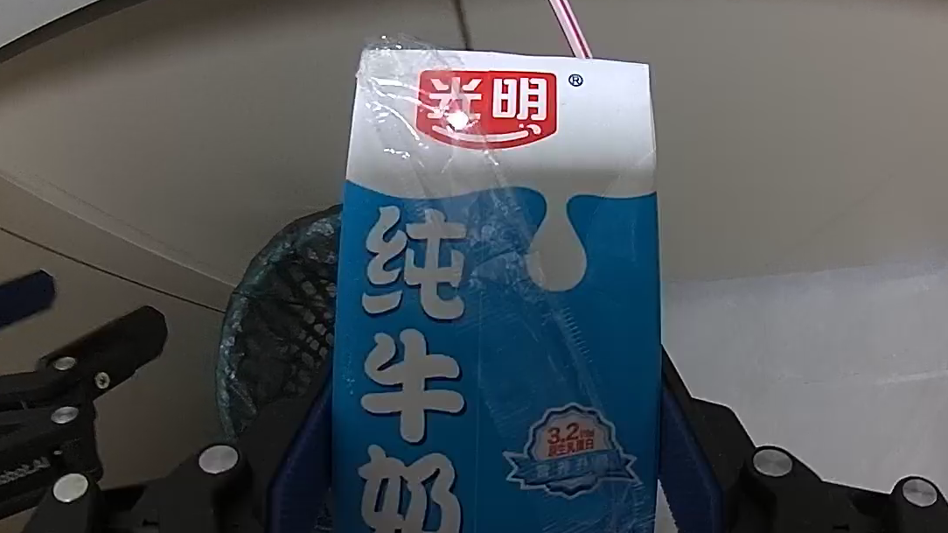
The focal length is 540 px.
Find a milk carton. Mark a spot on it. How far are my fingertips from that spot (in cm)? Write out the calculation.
Where the fingertips would meet: at (505, 372), depth: about 12.9 cm
Milk carton: at (495, 355), depth: about 9.6 cm
Forward = object depth - fingertip depth = 9.6 - 12.9 = -3.3 cm
Right of the fingertips: about -0.2 cm
Down from the fingertips: about -1.3 cm
Distance = sqrt(forward^2 + right^2 + down^2) = sqrt((-3.3)^2 + (-0.2)^2 + (-1.3)^2) = 3.6 cm
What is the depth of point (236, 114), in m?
0.244
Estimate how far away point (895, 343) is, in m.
0.781
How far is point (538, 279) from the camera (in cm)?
10.0
